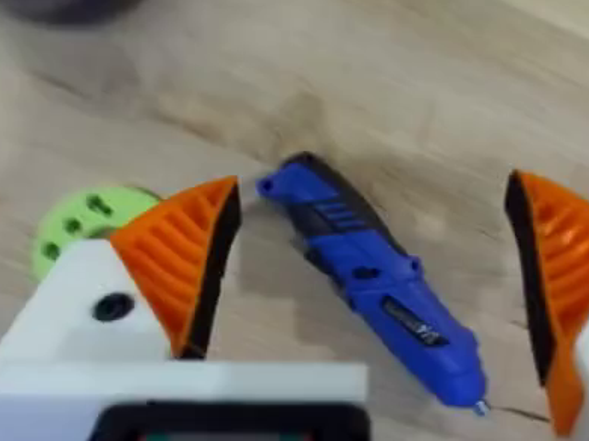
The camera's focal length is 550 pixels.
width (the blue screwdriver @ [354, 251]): 2.0 in
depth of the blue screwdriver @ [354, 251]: 13.3 in
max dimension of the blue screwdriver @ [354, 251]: 7.5 in
